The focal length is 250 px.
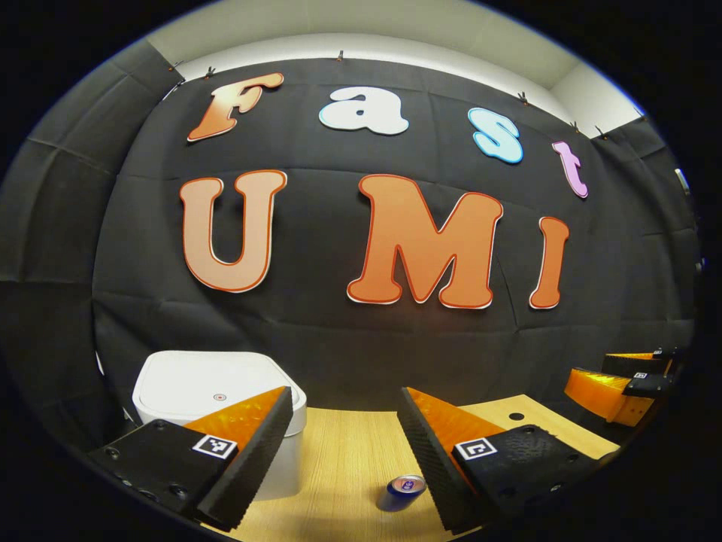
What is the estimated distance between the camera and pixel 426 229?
50.8 cm

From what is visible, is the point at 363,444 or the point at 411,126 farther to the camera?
the point at 411,126

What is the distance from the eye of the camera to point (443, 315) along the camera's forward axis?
1.775 feet

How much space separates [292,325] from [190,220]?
1.344ft

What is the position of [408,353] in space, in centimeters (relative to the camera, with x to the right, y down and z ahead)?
(11.8, 22.8, 55.2)

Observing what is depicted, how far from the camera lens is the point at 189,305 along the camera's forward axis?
0.507 m

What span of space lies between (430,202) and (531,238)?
1.016 ft

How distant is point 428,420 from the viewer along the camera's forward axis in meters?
0.092

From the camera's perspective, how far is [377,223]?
19.94 inches

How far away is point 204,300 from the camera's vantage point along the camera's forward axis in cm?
51.3

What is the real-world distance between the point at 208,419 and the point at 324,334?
0.463m

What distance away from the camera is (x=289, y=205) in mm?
501

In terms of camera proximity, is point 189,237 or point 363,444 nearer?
point 363,444

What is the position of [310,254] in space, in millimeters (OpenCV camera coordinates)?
(-109, -42, 511)

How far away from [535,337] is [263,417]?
765mm

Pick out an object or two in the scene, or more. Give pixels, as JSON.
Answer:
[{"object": "blue pop can", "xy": [402, 491]}, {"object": "white garbage bin", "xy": [216, 391]}]

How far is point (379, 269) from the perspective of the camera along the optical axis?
515 millimetres
